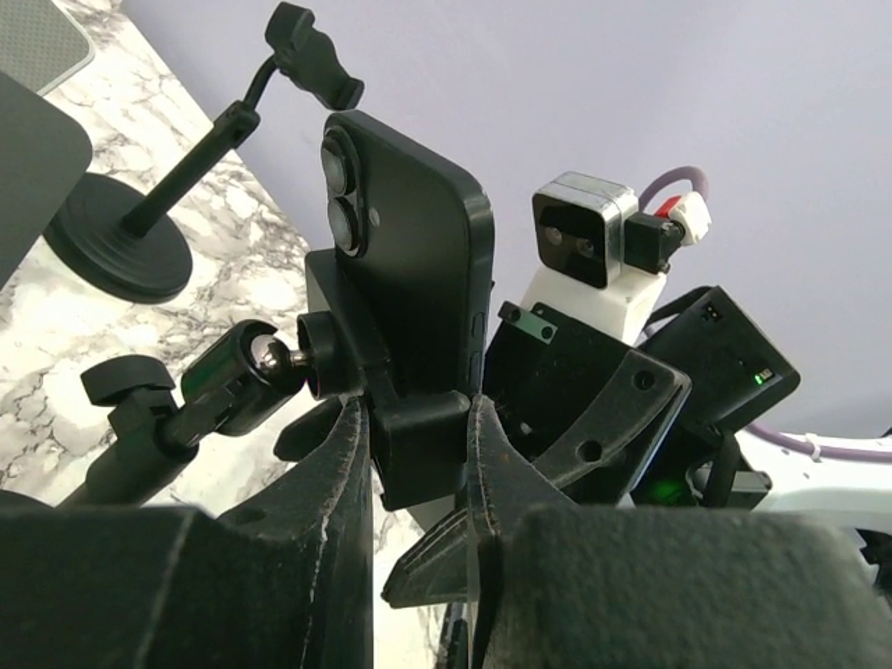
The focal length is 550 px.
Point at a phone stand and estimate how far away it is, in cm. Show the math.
Pixel: (113, 233)
Edge pixels: (88, 281), (321, 33)
Span in the image = √((321 - 88)² + (281 - 33)²) = 340 px
True span ≈ 22.8 cm
Depth = focal length × true span / span in the image = 550 × 22.8 / 340 = 36.9 cm
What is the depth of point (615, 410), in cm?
19.4
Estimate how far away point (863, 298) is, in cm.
63.7
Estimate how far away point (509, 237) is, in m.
0.68
